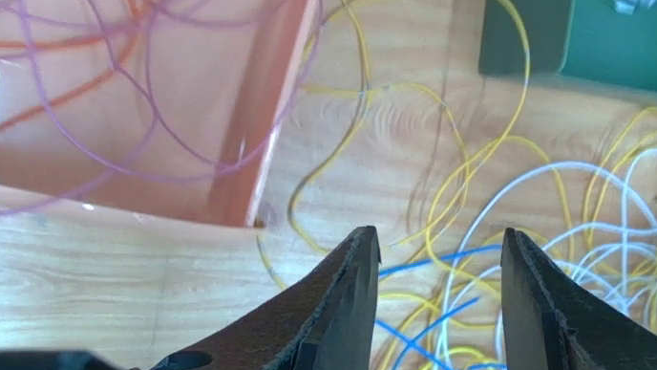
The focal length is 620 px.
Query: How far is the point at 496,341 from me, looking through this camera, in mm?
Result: approximately 348 mm
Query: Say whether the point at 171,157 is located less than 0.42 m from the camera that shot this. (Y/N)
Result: Y
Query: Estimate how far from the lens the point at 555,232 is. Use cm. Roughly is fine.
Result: approximately 36 cm
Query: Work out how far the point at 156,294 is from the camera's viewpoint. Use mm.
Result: approximately 282 mm
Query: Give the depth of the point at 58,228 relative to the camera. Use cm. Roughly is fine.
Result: approximately 27 cm
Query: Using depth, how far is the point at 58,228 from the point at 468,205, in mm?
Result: approximately 192 mm
